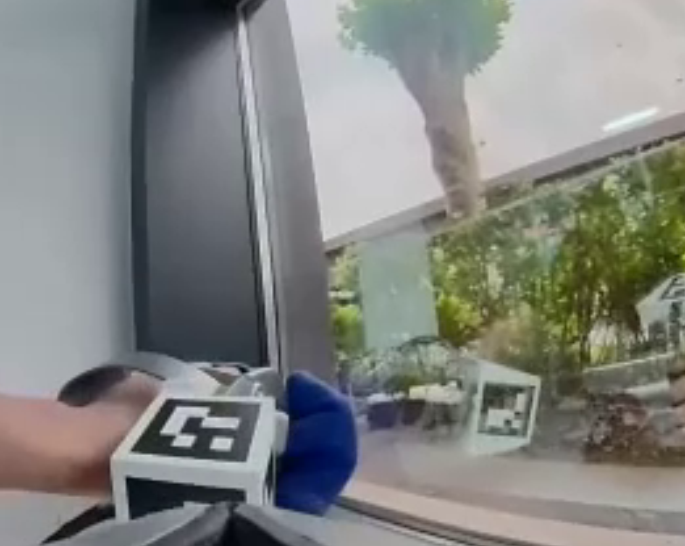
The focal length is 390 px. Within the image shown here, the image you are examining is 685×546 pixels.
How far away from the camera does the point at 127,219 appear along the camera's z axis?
0.340m

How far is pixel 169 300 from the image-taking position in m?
0.318

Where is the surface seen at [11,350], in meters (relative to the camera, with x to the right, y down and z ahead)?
(-0.270, 0.060, 0.250)

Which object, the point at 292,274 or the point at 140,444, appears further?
the point at 292,274

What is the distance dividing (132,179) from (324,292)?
227 mm

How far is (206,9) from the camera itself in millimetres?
417

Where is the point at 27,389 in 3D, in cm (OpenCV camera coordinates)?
(-25.8, 9.4, 25.1)

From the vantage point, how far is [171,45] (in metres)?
0.376

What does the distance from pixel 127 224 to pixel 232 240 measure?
10.3cm

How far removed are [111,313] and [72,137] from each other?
0.182 metres

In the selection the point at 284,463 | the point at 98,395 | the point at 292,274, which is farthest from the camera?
the point at 292,274

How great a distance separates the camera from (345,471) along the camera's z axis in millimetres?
278

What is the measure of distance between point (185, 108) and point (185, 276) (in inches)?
6.97

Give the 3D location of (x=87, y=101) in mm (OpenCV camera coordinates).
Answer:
(-248, -185, 338)

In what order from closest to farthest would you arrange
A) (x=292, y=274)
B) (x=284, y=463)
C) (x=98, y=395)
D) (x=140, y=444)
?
(x=140, y=444) < (x=98, y=395) < (x=284, y=463) < (x=292, y=274)

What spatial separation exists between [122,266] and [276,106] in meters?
0.253

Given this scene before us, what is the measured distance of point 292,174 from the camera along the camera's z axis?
43.0cm

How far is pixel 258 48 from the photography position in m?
0.450

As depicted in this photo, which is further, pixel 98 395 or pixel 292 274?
pixel 292 274

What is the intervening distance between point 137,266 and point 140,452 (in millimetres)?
235

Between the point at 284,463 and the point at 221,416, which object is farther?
the point at 284,463

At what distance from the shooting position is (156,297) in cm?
31.1

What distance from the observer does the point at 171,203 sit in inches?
13.32
